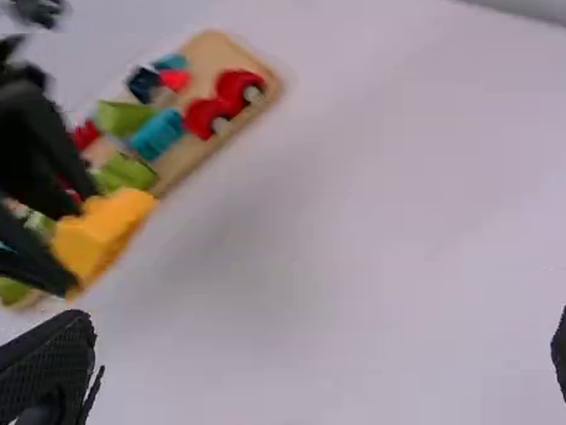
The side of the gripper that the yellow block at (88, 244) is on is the left.
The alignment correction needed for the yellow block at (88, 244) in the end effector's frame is 10 cm to the left and 4 cm down.
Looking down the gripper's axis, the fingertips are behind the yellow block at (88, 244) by 9 cm.
